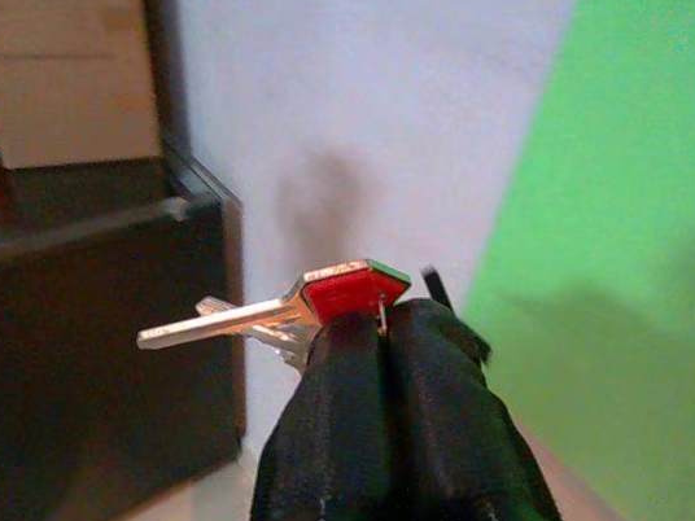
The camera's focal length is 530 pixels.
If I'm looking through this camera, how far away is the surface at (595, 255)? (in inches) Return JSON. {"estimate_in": 10.2}
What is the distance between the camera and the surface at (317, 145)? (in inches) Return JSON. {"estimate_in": 17.5}
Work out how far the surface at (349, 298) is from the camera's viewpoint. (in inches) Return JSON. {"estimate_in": 3.7}
